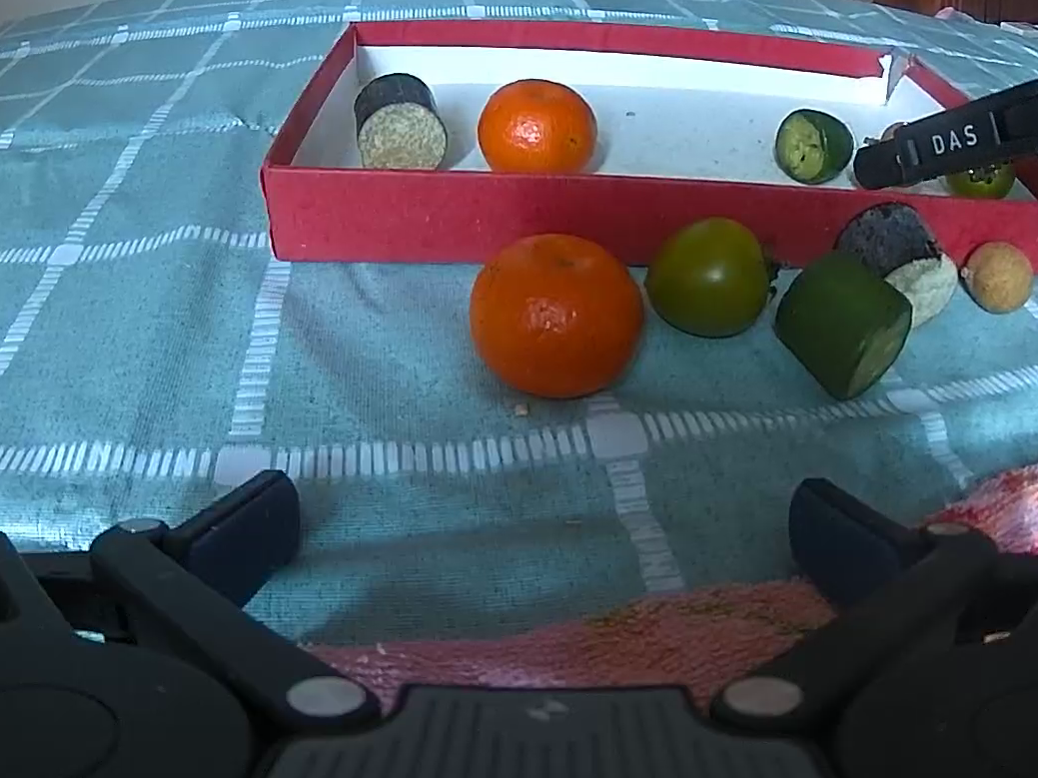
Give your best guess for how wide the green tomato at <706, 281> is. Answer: 3.4 centimetres
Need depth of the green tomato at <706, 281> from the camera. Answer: 19.9 centimetres
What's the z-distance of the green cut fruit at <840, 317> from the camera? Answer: 18.5 centimetres
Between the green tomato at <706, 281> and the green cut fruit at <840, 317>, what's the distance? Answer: 3.8 centimetres
